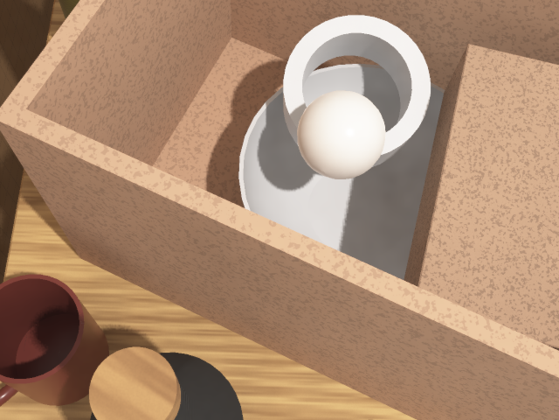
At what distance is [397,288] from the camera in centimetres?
35.0

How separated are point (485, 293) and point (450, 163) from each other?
0.08 m

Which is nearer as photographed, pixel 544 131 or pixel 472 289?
pixel 472 289

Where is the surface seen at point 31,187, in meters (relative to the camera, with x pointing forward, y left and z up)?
(0.601, 0.208, 0.019)

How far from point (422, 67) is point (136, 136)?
21.9cm

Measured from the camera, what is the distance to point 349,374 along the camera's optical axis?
1.675ft

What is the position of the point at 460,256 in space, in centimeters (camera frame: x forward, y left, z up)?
(41.8, -10.6, -2.7)

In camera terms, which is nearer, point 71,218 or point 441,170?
point 441,170

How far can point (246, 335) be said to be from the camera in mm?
551

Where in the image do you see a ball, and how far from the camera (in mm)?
(341, 135), 432 mm

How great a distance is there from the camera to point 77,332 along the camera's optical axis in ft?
1.81

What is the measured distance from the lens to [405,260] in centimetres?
55.6

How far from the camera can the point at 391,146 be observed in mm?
488

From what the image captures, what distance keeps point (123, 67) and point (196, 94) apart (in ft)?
0.56

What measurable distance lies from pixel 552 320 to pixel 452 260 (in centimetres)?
6.5

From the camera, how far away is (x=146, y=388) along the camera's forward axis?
0.25 metres

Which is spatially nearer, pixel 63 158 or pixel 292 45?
pixel 63 158

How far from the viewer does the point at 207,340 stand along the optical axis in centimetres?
55.7
